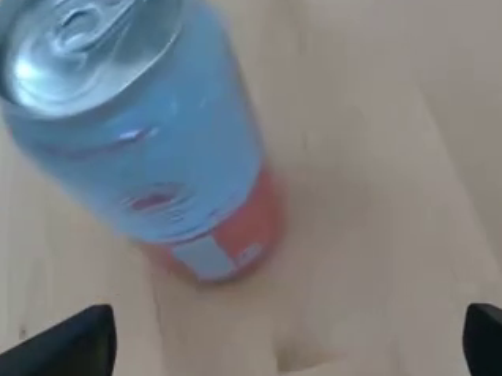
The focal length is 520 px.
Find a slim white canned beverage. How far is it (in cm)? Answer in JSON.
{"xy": [111, 65], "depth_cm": 11.9}
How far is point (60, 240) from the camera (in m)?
0.248
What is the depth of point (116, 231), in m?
0.244
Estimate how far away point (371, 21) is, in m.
0.256
